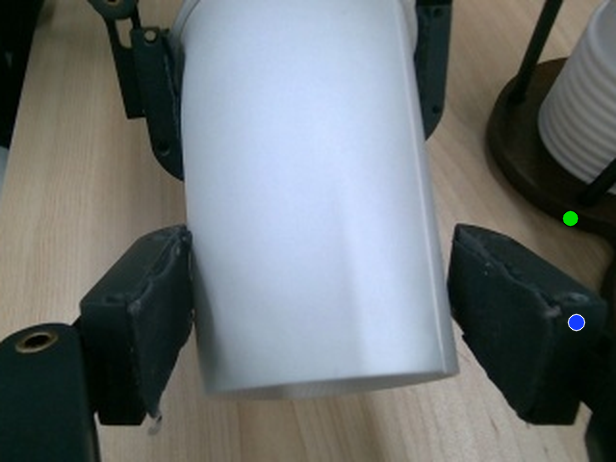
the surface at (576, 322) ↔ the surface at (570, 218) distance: 14.6 cm
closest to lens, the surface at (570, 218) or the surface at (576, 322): the surface at (576, 322)
